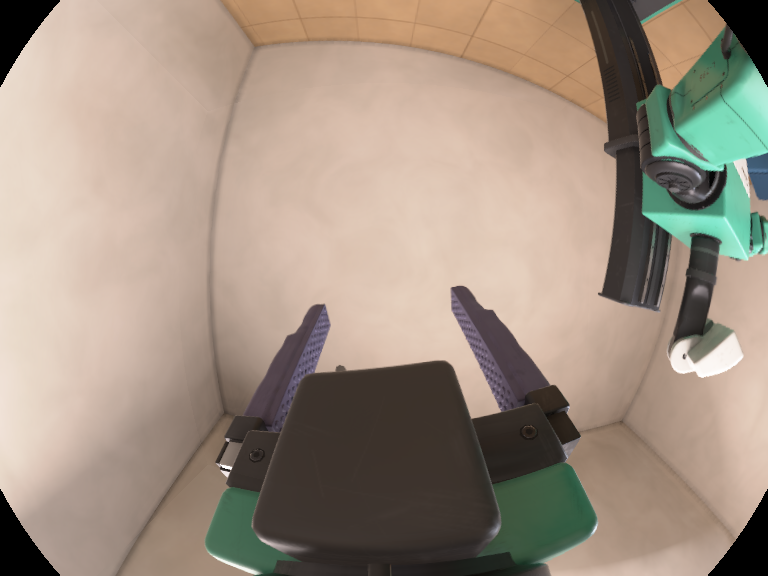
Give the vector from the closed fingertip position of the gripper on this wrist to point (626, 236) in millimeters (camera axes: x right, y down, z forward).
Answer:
(430, -104, 149)

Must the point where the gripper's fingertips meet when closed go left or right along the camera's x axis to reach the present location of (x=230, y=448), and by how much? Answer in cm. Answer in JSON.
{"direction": "left", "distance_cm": 5.2}

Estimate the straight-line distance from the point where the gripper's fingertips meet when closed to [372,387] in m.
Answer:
0.124

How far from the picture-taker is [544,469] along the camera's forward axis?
0.038m

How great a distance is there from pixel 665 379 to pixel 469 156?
2678 millimetres

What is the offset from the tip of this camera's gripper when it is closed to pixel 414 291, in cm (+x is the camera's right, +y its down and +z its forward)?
(15.4, 0.6, 117.1)

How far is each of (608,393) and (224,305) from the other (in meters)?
3.065

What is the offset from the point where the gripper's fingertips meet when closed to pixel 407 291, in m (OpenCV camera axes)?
(0.118, 0.006, 1.170)

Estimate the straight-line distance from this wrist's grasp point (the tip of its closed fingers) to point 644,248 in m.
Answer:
0.481

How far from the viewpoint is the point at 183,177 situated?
89.1 centimetres

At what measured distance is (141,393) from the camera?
723 mm

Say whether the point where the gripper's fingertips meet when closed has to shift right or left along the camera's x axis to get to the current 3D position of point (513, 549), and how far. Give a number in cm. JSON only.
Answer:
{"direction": "right", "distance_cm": 1.9}

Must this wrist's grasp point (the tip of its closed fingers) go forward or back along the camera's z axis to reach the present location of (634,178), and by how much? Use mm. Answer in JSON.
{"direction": "forward", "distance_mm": 115}

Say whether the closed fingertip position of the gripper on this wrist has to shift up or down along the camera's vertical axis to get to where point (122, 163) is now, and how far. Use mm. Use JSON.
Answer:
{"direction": "up", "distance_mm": 455}

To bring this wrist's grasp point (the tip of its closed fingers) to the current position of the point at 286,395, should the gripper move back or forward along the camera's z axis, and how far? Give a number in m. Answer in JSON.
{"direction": "back", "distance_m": 0.078}

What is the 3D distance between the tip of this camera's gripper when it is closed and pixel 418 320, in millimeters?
1229

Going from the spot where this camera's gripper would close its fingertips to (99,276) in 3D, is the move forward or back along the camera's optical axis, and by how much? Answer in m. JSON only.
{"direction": "forward", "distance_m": 0.345}

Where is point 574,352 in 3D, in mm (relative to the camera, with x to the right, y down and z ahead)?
(1343, 455, 1461)

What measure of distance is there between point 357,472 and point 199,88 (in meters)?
1.490

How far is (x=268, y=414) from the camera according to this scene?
0.259 ft
